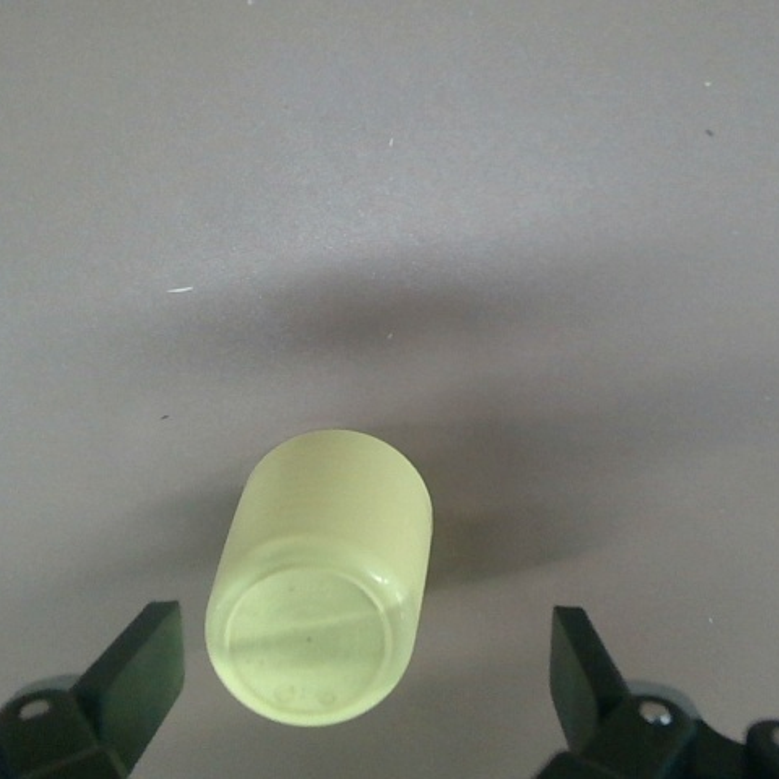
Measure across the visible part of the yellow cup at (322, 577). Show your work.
Real size ~ 9.9 cm
Endpoints: (286, 724), (358, 434)
Size in the image = sqrt((358 - 286)**2 + (724 - 434)**2) = 299 px
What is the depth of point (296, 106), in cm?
22.0
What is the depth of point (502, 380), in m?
0.24
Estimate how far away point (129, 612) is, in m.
0.25
